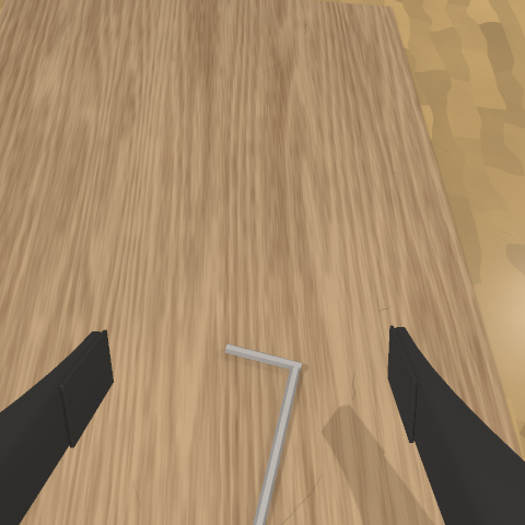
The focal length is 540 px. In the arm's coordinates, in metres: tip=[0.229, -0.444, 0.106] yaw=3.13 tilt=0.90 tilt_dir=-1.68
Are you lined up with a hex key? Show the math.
Hex key: pixel (280, 424)
Where the gripper would land if it went straight down: (238, 447)
Error right in the image ≈ 0.015 m
Error up in the image ≈ 0.007 m
Image right, in the arm's axes = (cos(yaw), sin(yaw)) = (cos(3.13), sin(3.13)) = (-1.000, 0.012)
Image up, in the arm's axes = (-sin(yaw), cos(yaw)) = (-0.012, -1.000)
Move = error right × image right + error up × image up = 0.015 × (-1.000, 0.012) + 0.007 × (-0.012, -1.000) = (-0.015, -0.007) m
Target = tip + move = (0.229, -0.444) + (-0.015, -0.007) = (0.214, -0.451) m
Length of the move = √((-0.015)² + (-0.007)²) = 0.017 m
Lined up (within 0.02 m)? 0.017 < 0.02, so yes
